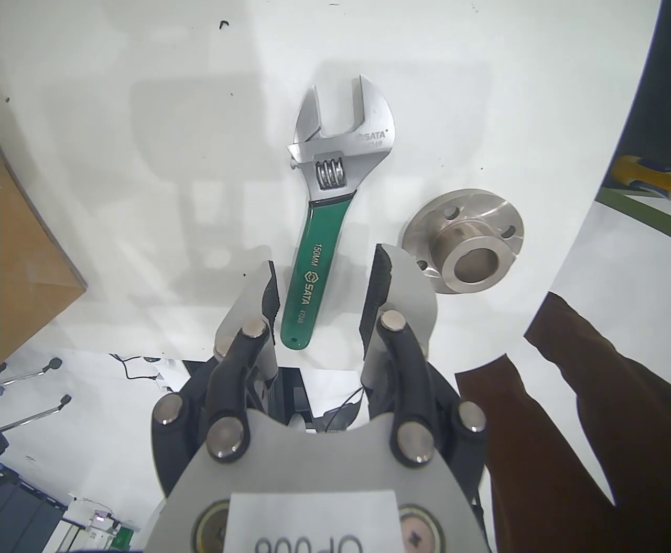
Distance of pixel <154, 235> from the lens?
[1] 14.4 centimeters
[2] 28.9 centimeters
1
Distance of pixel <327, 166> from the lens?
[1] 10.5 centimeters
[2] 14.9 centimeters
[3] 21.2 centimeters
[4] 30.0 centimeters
1
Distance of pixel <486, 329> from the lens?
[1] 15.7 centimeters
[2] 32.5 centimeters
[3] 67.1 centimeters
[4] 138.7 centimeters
1
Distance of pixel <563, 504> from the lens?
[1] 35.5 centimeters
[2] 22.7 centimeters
1
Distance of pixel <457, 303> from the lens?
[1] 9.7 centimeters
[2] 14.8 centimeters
2
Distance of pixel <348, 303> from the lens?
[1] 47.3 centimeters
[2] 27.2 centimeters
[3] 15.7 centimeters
3
